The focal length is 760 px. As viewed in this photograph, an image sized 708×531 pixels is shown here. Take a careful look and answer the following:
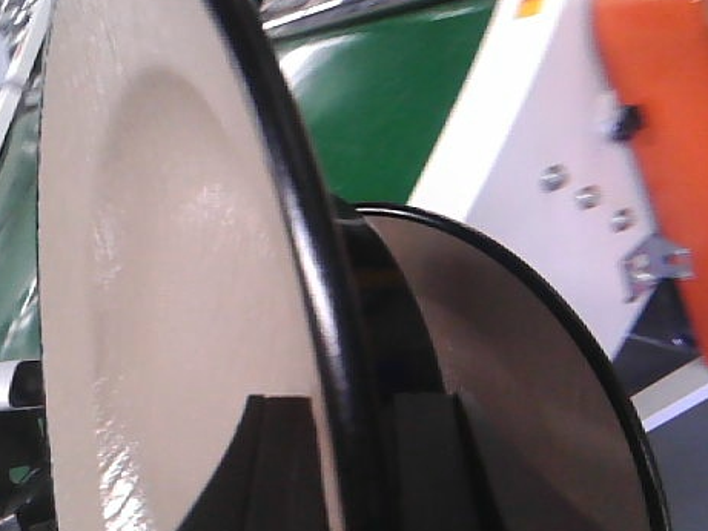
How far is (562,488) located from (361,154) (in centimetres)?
58.7

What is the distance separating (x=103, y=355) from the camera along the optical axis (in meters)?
0.237

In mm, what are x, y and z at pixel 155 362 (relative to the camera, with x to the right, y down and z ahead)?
(-56, 28, 215)

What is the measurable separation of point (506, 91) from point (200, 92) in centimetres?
40.3

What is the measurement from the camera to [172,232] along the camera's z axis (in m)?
0.197

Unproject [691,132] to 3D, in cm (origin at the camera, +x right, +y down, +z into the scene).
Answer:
(22.7, -8.9, 50.8)

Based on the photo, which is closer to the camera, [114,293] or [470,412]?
[470,412]

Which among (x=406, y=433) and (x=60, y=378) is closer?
(x=406, y=433)

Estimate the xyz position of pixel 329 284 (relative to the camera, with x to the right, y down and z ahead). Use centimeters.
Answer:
(-0.3, 0.3, 10.1)

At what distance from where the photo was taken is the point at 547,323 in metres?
0.209

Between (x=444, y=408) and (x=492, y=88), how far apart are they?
467 mm

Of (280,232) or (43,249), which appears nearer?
(280,232)

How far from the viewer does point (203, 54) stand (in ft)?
0.434

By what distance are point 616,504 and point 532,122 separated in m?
0.342

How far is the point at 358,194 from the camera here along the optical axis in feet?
2.395

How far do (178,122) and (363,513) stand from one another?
0.114m

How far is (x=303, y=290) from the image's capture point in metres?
0.103

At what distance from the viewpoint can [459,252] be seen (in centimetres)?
21.3

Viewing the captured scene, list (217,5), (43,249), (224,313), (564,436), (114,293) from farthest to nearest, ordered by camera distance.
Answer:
(43,249) > (114,293) > (564,436) > (224,313) > (217,5)

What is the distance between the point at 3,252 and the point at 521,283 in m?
1.314

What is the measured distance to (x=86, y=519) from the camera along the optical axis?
0.783 feet

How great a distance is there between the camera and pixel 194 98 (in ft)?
0.523

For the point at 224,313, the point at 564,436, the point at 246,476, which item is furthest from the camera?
the point at 564,436
